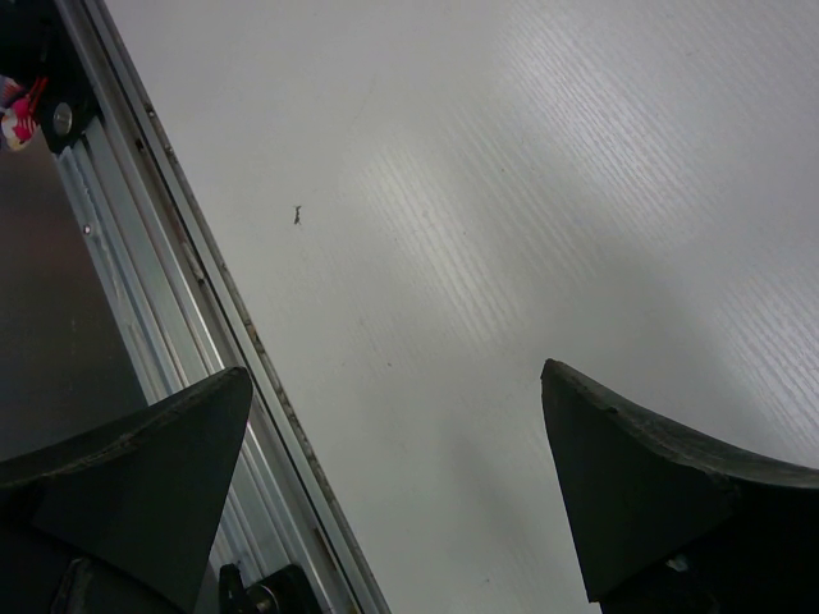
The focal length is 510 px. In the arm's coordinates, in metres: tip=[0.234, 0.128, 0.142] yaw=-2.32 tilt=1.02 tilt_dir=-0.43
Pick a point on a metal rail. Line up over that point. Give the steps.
Metal rail: pixel (192, 256)
Spot straight below the gripper: (514, 361)
Gap right in the picture ≈ -0.246 m
Gap up in the picture ≈ 0.078 m
Picture right, in the arm's axes = (cos(yaw), sin(yaw)) = (cos(-2.32), sin(-2.32)) = (-0.681, -0.732)
Picture up, in the arm's axes = (-sin(yaw), cos(yaw)) = (0.732, -0.681)
Move = gap right × picture right + gap up × picture up = -0.246 × (-0.681, -0.732) + 0.078 × (0.732, -0.681) = (0.225, 0.127) m
New position = tip + move = (0.234, 0.128) + (0.225, 0.127) = (0.459, 0.255) m
Length of the move = √(0.225² + 0.127²) = 0.258 m
Lined up to begin with (within 0.02 m)? 0.258 ≥ 0.02, so no
